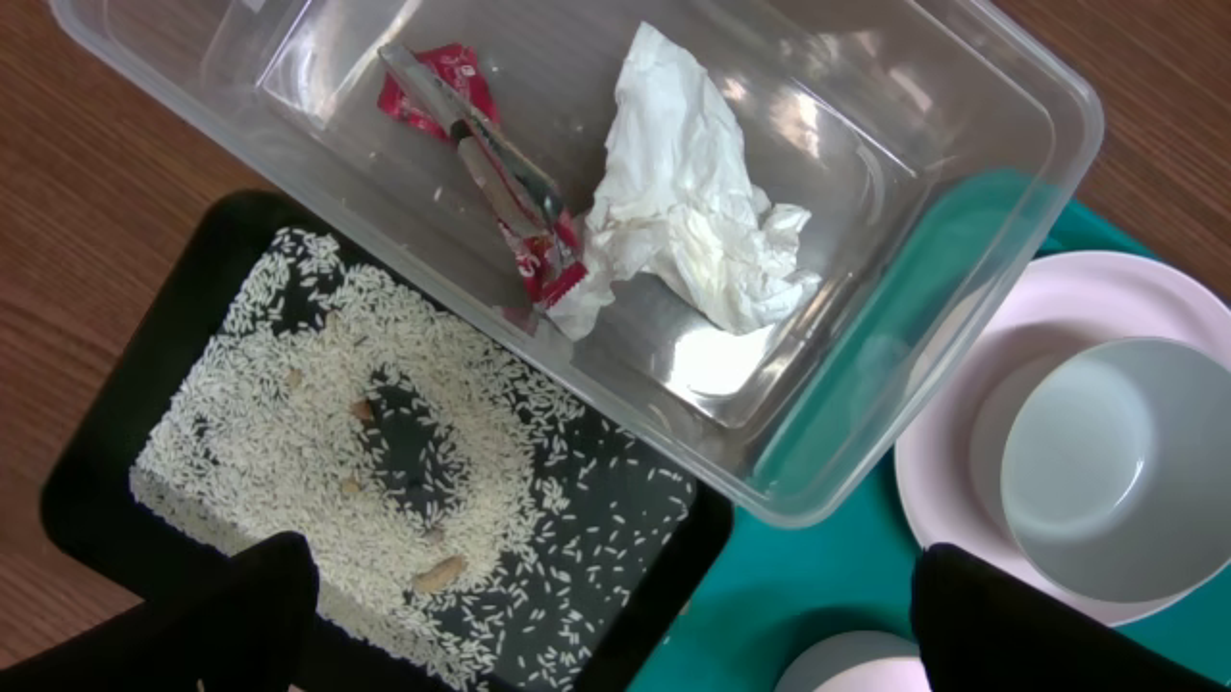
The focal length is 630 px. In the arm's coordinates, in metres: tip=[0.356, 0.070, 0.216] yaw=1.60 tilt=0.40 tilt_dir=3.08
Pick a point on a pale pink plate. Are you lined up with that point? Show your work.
Pale pink plate: pixel (1091, 298)
Where the gripper would land: (601, 425)
Gap right in the image ~ 0.245 m
Gap up in the image ~ 0.048 m
Image right, in the arm's axes = (cos(yaw), sin(yaw)) = (cos(1.60), sin(1.60)) = (-0.029, 1.000)
Image up, in the arm's axes = (-sin(yaw), cos(yaw)) = (-1.000, -0.029)
Move = gap right * image right + gap up * image up = 0.245 * (-0.029, 1.000) + 0.048 * (-1.000, -0.029) = (-0.055, 0.244) m
Goal = tip + move = (0.356, 0.070) + (-0.055, 0.244) = (0.301, 0.314) m
Length of the move = sqrt((-0.055)**2 + 0.244**2) = 0.250 m
Lined up (within 0.02 m)? 0.250 >= 0.02, so no
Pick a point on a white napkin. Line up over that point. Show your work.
White napkin: pixel (685, 223)
Where the gripper would land: (601, 425)
Gap right in the image ~ 0.036 m
Gap up in the image ~ 0.076 m
Image right, in the arm's axes = (cos(yaw), sin(yaw)) = (cos(1.60), sin(1.60)) = (-0.029, 1.000)
Image up, in the arm's axes = (-sin(yaw), cos(yaw)) = (-1.000, -0.029)
Move = gap right * image right + gap up * image up = 0.036 * (-0.029, 1.000) + 0.076 * (-1.000, -0.029) = (-0.077, 0.034) m
Goal = tip + move = (0.356, 0.070) + (-0.077, 0.034) = (0.279, 0.104) m
Length of the move = sqrt((-0.077)**2 + 0.034**2) = 0.084 m
Lined up before moving (within 0.02 m)? 0.084 >= 0.02, so no
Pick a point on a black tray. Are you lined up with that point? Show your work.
Black tray: pixel (104, 529)
Where the gripper would land: (601, 425)
Gap right in the image ~ -0.248 m
Gap up in the image ~ -0.073 m
Image right, in the arm's axes = (cos(yaw), sin(yaw)) = (cos(1.60), sin(1.60)) = (-0.029, 1.000)
Image up, in the arm's axes = (-sin(yaw), cos(yaw)) = (-1.000, -0.029)
Move = gap right * image right + gap up * image up = -0.248 * (-0.029, 1.000) + (-0.073) * (-1.000, -0.029) = (0.080, -0.246) m
Goal = tip + move = (0.356, 0.070) + (0.080, -0.246) = (0.436, -0.176) m
Length of the move = sqrt(0.080**2 + (-0.246)**2) = 0.259 m
Lined up (within 0.02 m)? 0.259 >= 0.02, so no
